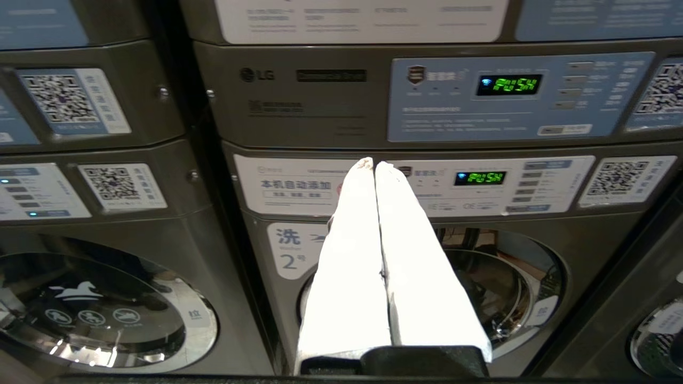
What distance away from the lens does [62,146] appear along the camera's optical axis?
460 millimetres

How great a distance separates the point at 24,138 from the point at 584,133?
2.343ft

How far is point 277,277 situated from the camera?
64.9 cm

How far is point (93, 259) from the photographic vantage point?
0.624 m

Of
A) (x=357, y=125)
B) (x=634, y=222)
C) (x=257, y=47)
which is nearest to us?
(x=257, y=47)

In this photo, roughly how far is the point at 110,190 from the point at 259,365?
64.7 centimetres

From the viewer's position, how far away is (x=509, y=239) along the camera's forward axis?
1.898 feet

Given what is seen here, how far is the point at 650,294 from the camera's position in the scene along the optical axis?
658 mm

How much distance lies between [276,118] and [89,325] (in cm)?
70.8

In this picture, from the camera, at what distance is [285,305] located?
2.357ft

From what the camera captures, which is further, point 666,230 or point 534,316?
point 534,316

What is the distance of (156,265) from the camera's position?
25.38 inches

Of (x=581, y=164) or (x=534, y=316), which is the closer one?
(x=581, y=164)

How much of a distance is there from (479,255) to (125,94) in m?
0.588

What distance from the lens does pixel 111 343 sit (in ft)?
2.671

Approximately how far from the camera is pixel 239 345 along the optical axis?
0.851m

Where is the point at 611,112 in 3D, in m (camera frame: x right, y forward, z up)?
(0.325, 0.416, 0.101)

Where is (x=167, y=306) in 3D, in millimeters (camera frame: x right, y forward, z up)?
(-373, 742, -238)

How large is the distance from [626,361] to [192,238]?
100.4 centimetres

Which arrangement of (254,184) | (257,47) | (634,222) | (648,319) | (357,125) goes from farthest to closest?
1. (648,319)
2. (634,222)
3. (254,184)
4. (357,125)
5. (257,47)

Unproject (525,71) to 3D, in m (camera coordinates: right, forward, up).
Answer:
(0.201, 0.380, 0.137)

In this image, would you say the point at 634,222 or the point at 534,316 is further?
the point at 534,316

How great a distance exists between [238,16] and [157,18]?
119 millimetres
